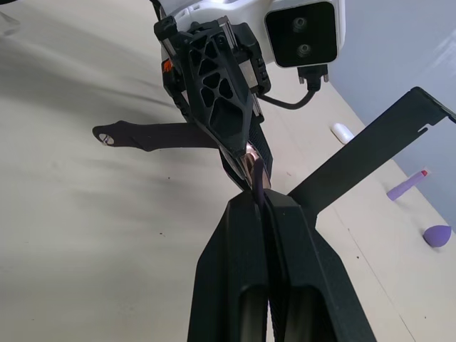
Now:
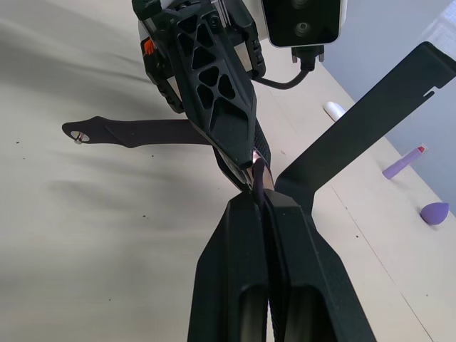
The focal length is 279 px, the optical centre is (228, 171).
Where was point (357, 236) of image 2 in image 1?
[357, 257]
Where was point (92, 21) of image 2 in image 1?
[119, 50]
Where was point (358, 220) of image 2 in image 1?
[359, 241]
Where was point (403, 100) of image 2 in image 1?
[399, 135]
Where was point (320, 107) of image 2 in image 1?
[327, 129]
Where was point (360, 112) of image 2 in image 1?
[360, 143]
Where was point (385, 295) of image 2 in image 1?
[383, 315]
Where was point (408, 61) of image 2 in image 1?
[403, 101]
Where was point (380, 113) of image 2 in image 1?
[378, 145]
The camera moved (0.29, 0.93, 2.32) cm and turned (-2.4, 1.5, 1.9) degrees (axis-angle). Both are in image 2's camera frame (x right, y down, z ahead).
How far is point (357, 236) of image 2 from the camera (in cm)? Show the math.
Same point in image 1: (357, 257)
Lens distortion: small
With the camera's turn undone = (357, 257) rotated by (2.4, -1.5, -1.9) degrees = (349, 239)
Disparity in x = 349 - 357 = -8 px, too small to triangulate
Depth by eye ~ 31.3 cm
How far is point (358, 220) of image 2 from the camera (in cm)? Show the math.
Same point in image 1: (359, 241)
Lens distortion: small
With the camera's turn undone = (359, 241) rotated by (2.4, -1.5, -1.9) degrees = (351, 224)
Disparity in x = 351 - 358 = -7 px, too small to triangulate
Depth by eye ~ 33.9 cm
